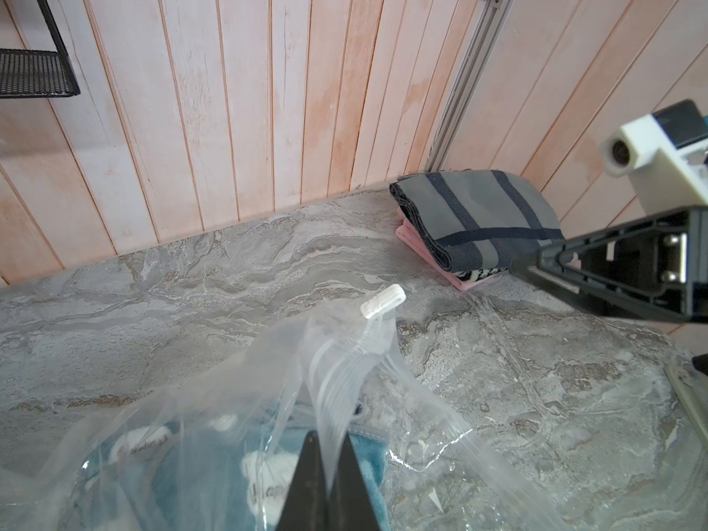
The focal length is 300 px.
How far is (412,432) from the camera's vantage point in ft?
1.152

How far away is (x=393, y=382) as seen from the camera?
387mm

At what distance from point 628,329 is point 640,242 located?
0.454 metres

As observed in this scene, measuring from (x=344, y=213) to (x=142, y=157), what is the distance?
0.351 m

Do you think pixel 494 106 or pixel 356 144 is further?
pixel 494 106

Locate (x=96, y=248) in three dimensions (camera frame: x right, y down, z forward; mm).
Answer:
(-396, -24, 422)

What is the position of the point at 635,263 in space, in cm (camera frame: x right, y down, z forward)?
(19.0, -0.1, 22.1)

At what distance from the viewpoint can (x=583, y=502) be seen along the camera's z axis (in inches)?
13.57

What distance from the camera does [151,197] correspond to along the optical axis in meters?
0.433

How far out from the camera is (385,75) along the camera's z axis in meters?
0.582

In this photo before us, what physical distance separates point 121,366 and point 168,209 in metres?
0.240

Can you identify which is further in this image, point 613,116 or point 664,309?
point 613,116

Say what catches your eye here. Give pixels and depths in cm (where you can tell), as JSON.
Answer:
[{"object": "pink cloth", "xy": [415, 239]}, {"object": "grey striped cloth", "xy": [475, 216], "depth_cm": 51.7}]

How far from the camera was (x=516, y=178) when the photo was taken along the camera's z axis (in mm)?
612

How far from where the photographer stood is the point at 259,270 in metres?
0.462

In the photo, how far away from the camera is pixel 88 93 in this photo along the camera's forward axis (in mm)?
327

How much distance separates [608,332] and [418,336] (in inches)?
13.48

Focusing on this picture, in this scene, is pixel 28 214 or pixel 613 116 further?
pixel 613 116
